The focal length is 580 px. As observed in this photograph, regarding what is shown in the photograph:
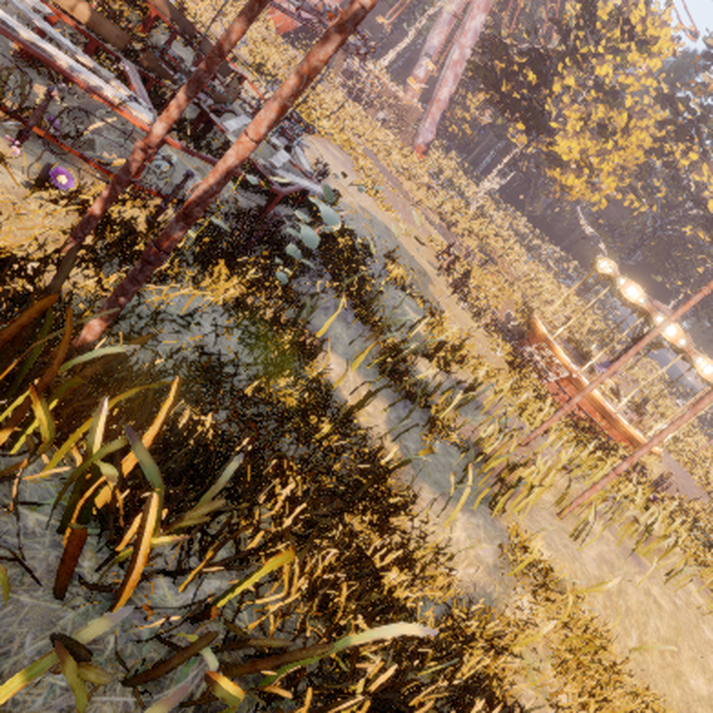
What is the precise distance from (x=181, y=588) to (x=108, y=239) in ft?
19.3

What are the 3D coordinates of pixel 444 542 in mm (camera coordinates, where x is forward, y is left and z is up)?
(9004, -1393, -2847)

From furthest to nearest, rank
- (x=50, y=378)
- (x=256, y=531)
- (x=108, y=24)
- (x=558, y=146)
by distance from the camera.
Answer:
(x=558, y=146) > (x=108, y=24) > (x=256, y=531) > (x=50, y=378)

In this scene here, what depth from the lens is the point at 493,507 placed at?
10505 mm

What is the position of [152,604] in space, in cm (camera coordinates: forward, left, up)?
(342, 109, -135)

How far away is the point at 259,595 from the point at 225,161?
3315 mm

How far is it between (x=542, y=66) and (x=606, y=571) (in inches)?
1298

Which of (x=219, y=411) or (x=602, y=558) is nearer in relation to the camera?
(x=219, y=411)

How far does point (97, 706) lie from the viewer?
3.12 meters

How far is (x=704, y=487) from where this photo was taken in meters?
25.9

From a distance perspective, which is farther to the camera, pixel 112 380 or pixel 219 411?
pixel 219 411

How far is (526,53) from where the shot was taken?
3399 cm

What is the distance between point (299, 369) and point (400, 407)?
9.74 ft

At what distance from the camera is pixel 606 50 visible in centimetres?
3618

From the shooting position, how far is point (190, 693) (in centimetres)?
331

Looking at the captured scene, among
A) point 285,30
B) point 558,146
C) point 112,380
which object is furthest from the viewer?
point 285,30

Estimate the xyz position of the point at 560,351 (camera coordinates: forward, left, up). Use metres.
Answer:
(21.97, -8.05, 0.23)

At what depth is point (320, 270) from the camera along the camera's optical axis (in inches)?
519

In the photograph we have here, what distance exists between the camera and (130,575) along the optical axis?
295cm

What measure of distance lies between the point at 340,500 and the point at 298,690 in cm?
394

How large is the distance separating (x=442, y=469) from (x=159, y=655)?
7.80m

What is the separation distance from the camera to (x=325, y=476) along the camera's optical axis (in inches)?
303

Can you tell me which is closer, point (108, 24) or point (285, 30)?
point (108, 24)
